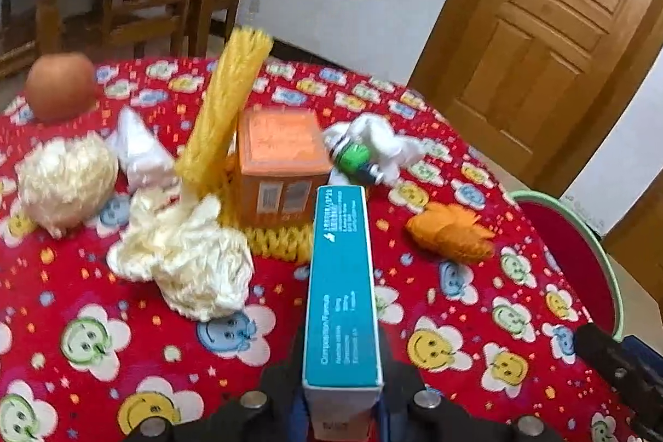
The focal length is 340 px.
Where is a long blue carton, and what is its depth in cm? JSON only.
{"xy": [341, 343], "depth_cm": 8.5}
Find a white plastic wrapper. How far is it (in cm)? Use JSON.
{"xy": [68, 177], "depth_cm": 13.3}
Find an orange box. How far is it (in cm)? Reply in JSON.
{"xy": [283, 160], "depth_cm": 15.4}
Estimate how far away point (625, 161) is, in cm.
117.1
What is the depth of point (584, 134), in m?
1.260
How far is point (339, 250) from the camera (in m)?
0.110
